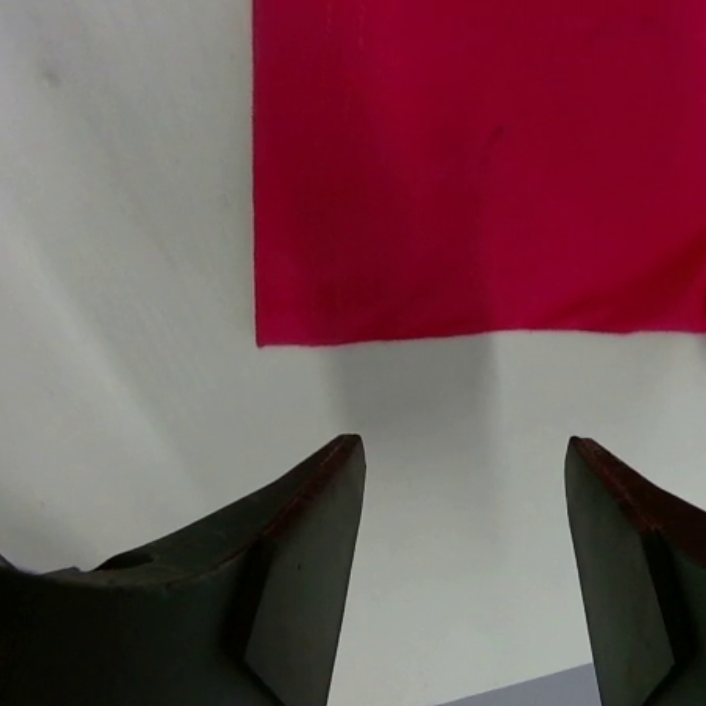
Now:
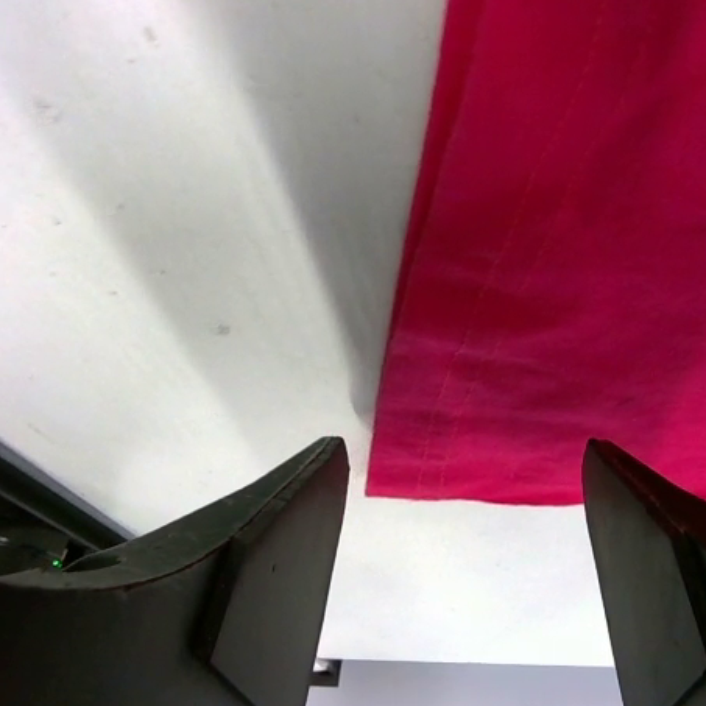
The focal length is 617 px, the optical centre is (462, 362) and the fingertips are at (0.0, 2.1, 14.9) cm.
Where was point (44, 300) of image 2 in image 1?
out of view
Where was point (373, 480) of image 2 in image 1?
[263, 336]
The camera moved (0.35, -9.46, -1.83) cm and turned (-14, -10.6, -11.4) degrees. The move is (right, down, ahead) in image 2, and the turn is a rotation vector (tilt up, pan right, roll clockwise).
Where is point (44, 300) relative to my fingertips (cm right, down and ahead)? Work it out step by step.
In image 1: out of view, so can't triangulate
Depth ≈ 13.0 cm
Right of the camera = (x − centre x) × depth / focal length = (44 − 462) × 13.0 / 617 = -8.8 cm
Down from the camera = (y − centre y) × depth / focal length = (300 − 362) × 13.0 / 617 = -1.3 cm
Offset = (right, down, depth) − fingertips = (-8.8, -1.3, 13.0) − (0.0, 2.1, 14.9) = (-8.8, -3.4, -1.9) cm
Between the fingers? no
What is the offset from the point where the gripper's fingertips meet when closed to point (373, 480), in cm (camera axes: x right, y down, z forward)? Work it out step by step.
In image 1: (263, 336)
Lens distortion: small
Corrected for the turn = (263, 336) rotated by (14, 10.6, 11.4) degrees = (401, 157)
Parallax in y = 157 − 480 = -323 px
Pixels from centre = 157 − 362 = -205 px
Depth = (focal length × move down − pixels from centre × move ahead) / parallax = (617 × (-9.46) − (-205) × (-1.83)) / (-323) = (-5836.82 − 375.15) / (-323) = -6211.97 / (-323) = 19.2 cm
Right of the camera = (x − centre x) × depth / focal length = (373 − 462) × 19.2 / 617 = -2.8 cm
Down from the camera = (y − centre y) × depth / focal length = (480 − 362) × 19.2 / 617 = 3.7 cm
Offset = (right, down, depth) − fingertips = (-2.8, 3.7, 19.2) − (0.0, 2.1, 14.9) = (-2.8, 1.6, 4.3) cm
Between the fingers? no
